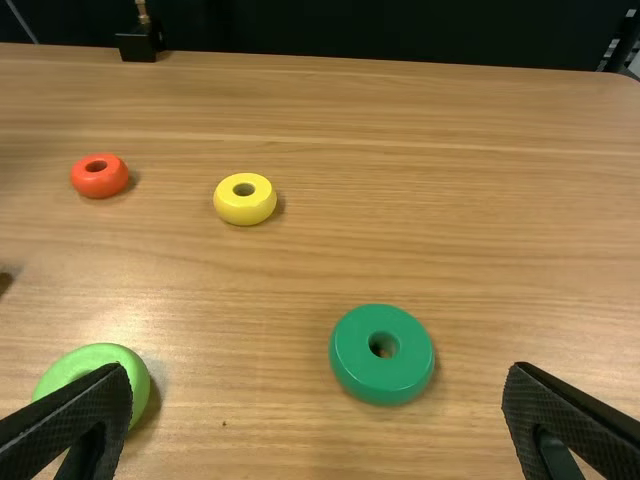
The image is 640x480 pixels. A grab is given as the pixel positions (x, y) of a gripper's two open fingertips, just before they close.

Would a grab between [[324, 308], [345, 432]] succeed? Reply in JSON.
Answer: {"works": false, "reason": "slips"}

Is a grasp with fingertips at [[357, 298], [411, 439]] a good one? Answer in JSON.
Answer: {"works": true}

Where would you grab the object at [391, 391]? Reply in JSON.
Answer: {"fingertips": [[313, 336], [447, 386]]}

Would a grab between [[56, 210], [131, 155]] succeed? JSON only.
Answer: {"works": true}

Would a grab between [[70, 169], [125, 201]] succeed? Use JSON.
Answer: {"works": true}

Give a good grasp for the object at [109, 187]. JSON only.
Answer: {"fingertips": [[60, 194], [141, 170]]}

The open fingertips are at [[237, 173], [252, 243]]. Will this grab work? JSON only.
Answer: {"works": true}

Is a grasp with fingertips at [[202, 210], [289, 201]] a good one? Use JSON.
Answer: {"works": true}

